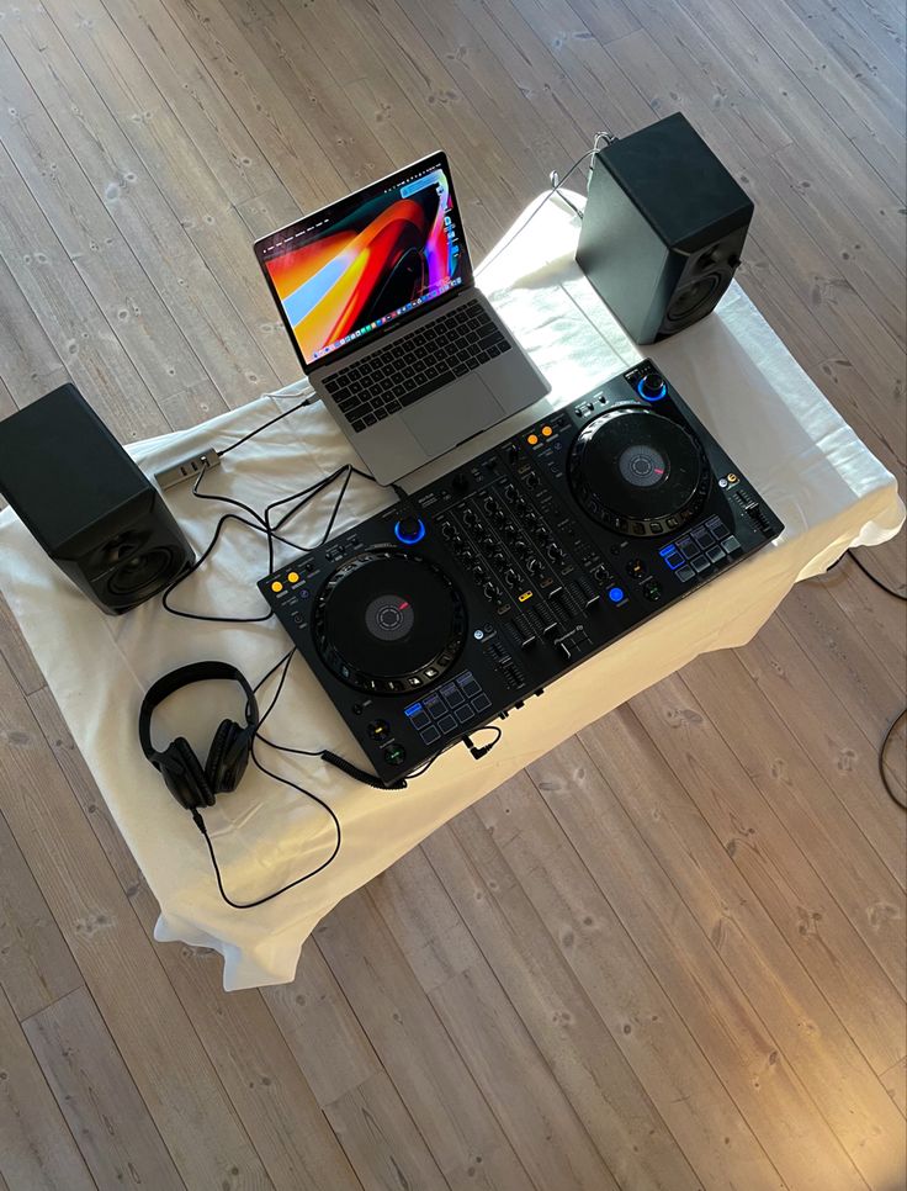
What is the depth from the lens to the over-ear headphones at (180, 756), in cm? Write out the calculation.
Edges: (195, 662), (194, 814)
Physical size across the view ≈ 18.4 cm
Size in the image = √((195 − 194)² + (814 − 662)²) = 152 px
Focal length ≈ 1020 px
Depth = focal length × physical size ÷ size in the image = 1020 × 18.4 ÷ 152 = 123.5 cm
